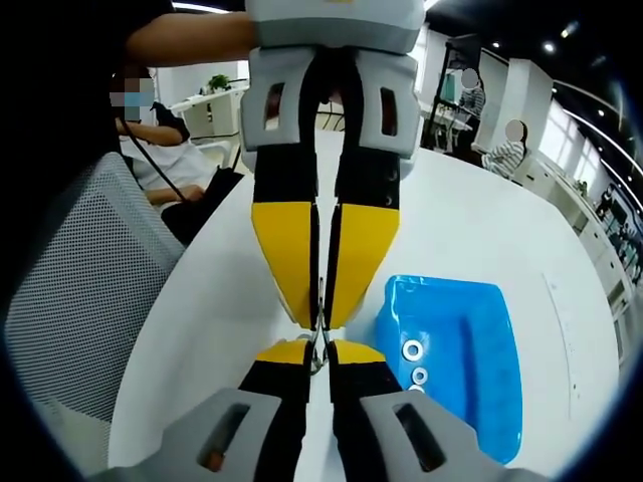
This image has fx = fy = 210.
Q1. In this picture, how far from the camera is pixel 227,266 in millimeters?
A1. 214

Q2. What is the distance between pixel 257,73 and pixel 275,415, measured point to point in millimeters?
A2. 131

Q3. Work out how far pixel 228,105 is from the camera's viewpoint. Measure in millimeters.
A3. 2399

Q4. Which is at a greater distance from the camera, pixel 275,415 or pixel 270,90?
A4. pixel 270,90

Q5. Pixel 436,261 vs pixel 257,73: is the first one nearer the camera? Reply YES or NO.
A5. NO.

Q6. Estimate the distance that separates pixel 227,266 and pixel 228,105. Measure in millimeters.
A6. 3269

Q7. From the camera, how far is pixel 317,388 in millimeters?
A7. 139

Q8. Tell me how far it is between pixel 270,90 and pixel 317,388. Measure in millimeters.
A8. 190

